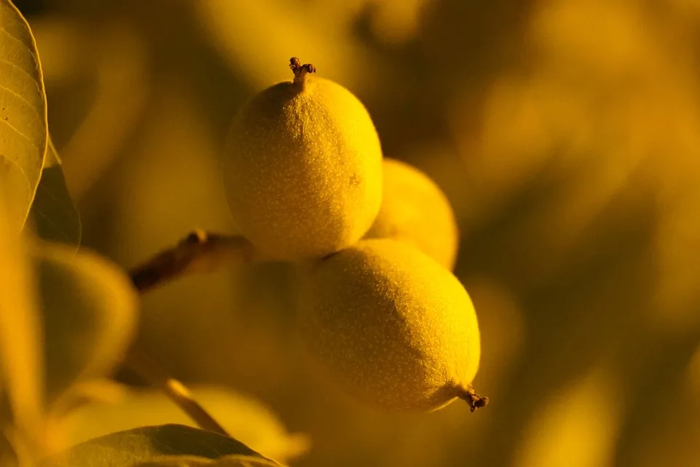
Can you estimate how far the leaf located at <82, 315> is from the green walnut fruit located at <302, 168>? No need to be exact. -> 0.06 meters.
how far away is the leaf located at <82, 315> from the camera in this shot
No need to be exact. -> 0.21 meters.
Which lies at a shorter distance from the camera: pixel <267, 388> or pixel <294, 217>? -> Pixel <294, 217>.
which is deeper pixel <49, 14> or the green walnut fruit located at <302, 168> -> Pixel <49, 14>.
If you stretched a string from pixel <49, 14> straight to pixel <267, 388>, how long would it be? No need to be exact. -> 0.14 meters.
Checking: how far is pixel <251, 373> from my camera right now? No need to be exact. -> 0.36 meters.
